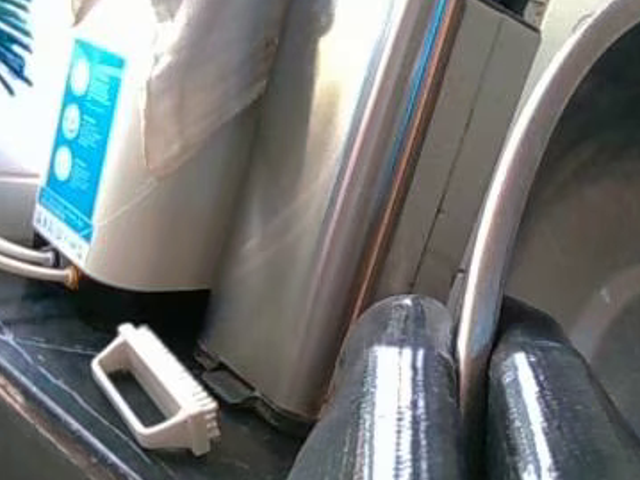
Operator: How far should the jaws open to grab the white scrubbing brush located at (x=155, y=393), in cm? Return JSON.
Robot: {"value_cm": 3.5}
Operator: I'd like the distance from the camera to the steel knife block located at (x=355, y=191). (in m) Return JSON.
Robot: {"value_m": 0.344}
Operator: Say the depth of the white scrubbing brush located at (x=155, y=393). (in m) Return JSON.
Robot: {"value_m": 0.331}
